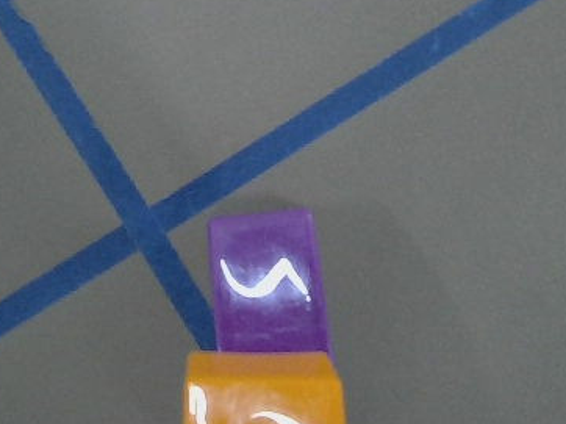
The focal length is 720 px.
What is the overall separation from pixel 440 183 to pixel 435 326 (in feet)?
0.15

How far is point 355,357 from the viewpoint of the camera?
235 millimetres

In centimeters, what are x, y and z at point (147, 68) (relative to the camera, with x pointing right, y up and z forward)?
(-4.4, 4.7, 22.9)

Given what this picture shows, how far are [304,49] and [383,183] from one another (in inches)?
1.95

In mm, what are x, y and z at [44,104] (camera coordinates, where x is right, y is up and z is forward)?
(-78, 35, 228)

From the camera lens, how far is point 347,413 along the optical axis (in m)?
0.24

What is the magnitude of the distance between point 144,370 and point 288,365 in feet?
0.29

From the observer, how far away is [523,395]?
0.24 meters

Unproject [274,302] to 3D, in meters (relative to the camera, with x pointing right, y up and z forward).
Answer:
(-0.003, -0.025, 0.201)

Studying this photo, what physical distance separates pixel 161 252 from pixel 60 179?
4.1 centimetres

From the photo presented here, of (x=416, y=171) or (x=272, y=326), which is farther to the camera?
(x=416, y=171)

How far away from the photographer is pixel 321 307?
0.661 feet

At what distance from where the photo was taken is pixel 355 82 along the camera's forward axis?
231 mm

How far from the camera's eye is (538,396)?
0.24 metres

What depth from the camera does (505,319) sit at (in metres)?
0.24

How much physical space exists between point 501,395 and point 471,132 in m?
0.08

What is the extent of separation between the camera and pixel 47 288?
23.1 centimetres

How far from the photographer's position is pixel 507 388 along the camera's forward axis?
23.7 centimetres

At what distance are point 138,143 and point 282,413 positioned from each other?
111 millimetres
